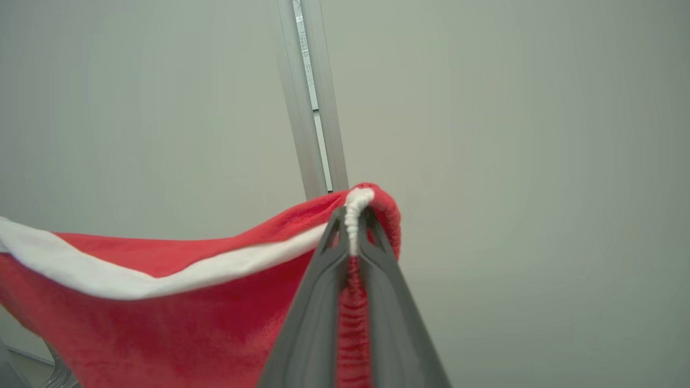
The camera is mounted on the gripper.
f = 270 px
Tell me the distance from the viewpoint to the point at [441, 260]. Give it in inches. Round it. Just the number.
18

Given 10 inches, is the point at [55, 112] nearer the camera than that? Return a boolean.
false

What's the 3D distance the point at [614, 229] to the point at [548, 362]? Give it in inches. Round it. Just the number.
10

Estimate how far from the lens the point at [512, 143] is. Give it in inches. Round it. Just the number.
15

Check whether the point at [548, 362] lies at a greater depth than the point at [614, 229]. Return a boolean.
true

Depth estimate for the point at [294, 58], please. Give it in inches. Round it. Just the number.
17

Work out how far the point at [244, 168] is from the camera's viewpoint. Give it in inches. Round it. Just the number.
19

